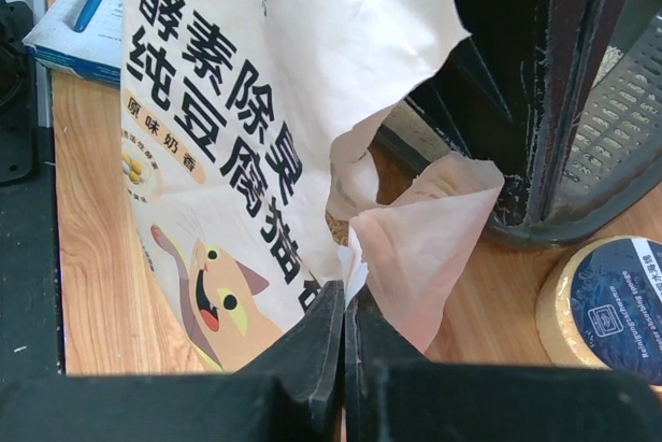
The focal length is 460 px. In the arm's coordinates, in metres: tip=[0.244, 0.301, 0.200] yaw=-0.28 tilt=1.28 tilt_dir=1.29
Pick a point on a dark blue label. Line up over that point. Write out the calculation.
Dark blue label: at (644, 301)
Where the gripper would land: (334, 372)
Offset right in the image ~ 0.198 m
Offset up in the image ~ 0.037 m
Image right, in the arm's axes = (cos(yaw), sin(yaw)) = (cos(-0.28), sin(-0.28)) = (0.961, -0.276)
Image up, in the arm's axes = (-sin(yaw), cos(yaw)) = (0.276, 0.961)
Move = offset right * image right + offset up * image up = 0.198 * (0.961, -0.276) + 0.037 * (0.276, 0.961) = (0.200, -0.019) m
Goal = tip + move = (0.244, 0.301) + (0.200, -0.019) = (0.444, 0.282) m
Distance to move = sqrt(0.200**2 + (-0.019)**2) = 0.201 m
Already lined up (within 0.02 m)? 0.201 >= 0.02, so no
